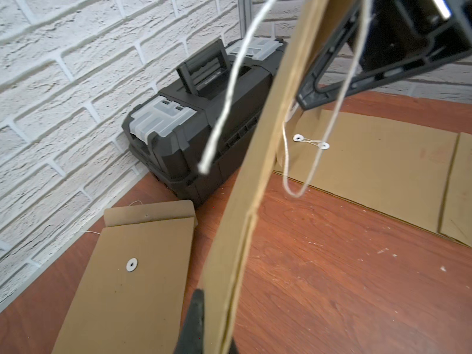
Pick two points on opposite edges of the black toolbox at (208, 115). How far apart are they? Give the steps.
Actual span ≈ 40.7 cm
Opposite edges: (152, 172), (283, 41)
Span in the image = √((283 - 152)² + (172 - 41)²) = 185 px
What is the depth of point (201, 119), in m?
0.356
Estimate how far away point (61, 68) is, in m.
0.389
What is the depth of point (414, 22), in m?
0.122
